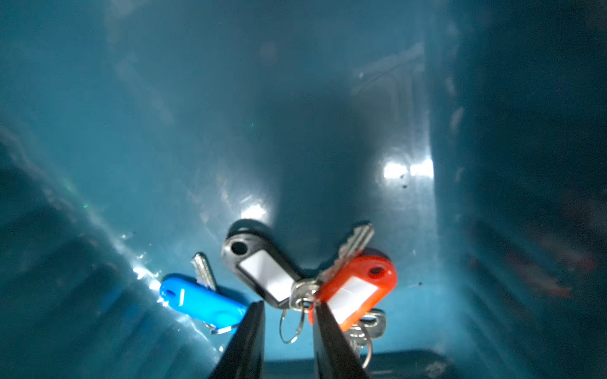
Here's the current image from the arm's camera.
Relative to the camera, the spot at (x=178, y=239) sits at a depth of 9.3 centimetres.
Looking through the camera, the spot at (x=359, y=279) is about 8.6 centimetres away.
The real-world distance between the spot at (x=281, y=179) and the blue-tagged key at (x=203, y=303) is approximately 7.8 centimetres.
The depth of the blue-tagged key at (x=203, y=303) is 10.7 centimetres.
The depth of the red tag at (x=358, y=289) is 8.8 centimetres.
From the lens, the black tag at (x=262, y=272) is about 9.3 centimetres away.
The distance from the camera to the spot at (x=211, y=277) comes out to 10.2 centimetres.
When the spot at (x=309, y=252) and the spot at (x=134, y=76) are compared by distance to the camera, the closer is the spot at (x=134, y=76).
